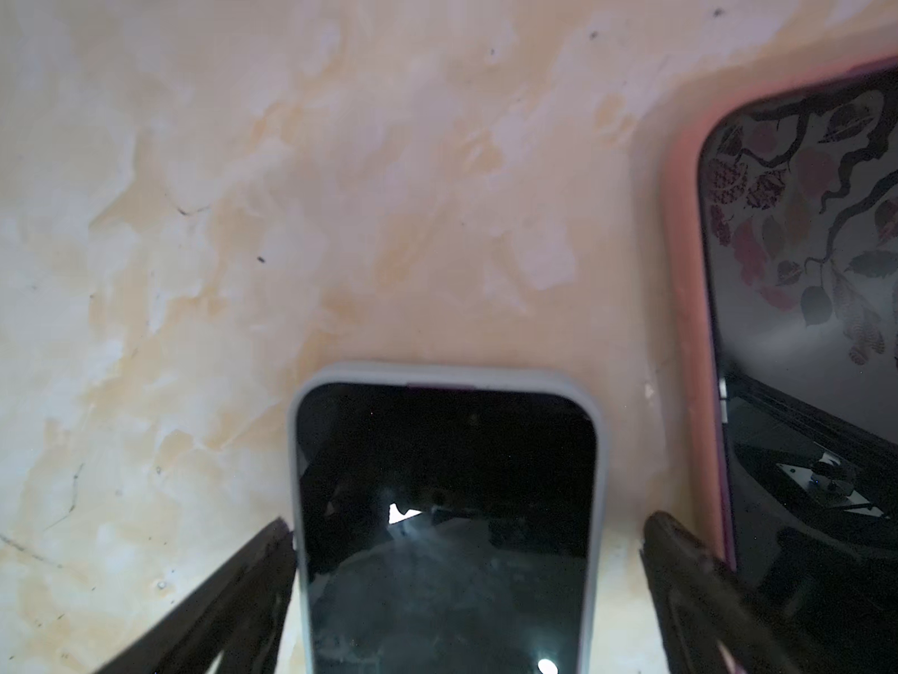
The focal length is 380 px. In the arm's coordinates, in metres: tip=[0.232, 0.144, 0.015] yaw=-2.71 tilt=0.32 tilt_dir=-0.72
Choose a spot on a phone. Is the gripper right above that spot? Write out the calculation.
Phone: at (447, 464)
Going straight down, the gripper lands at: (463, 535)
Gap right in the picture ≈ -0.004 m
Gap up in the picture ≈ 0.020 m
Picture right, in the arm's axes = (cos(yaw), sin(yaw)) = (cos(-2.71), sin(-2.71)) = (-0.908, -0.418)
Picture up, in the arm's axes = (-sin(yaw), cos(yaw)) = (0.418, -0.908)
Move = gap right × picture right + gap up × picture up = -0.004 × (-0.908, -0.418) + 0.020 × (0.418, -0.908) = (0.012, -0.016) m
Goal = tip + move = (0.232, 0.144) + (0.012, -0.016) = (0.244, 0.128) m
Length of the move = √(0.012² + (-0.016)²) = 0.02000 m
Lined up (within 0.02 m)? 0.02000 ≥ 0.02, so no
